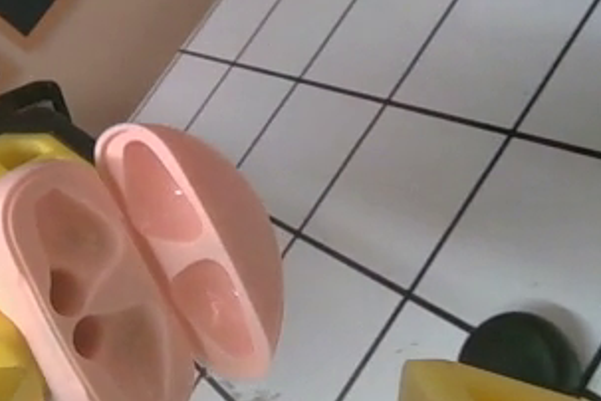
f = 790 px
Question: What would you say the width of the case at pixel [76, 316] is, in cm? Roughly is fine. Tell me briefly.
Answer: The width across the case at pixel [76, 316] works out to 4 centimetres.

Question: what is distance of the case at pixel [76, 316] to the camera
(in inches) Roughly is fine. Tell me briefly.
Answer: Looking through the camera, the case at pixel [76, 316] is about 5 inches away.

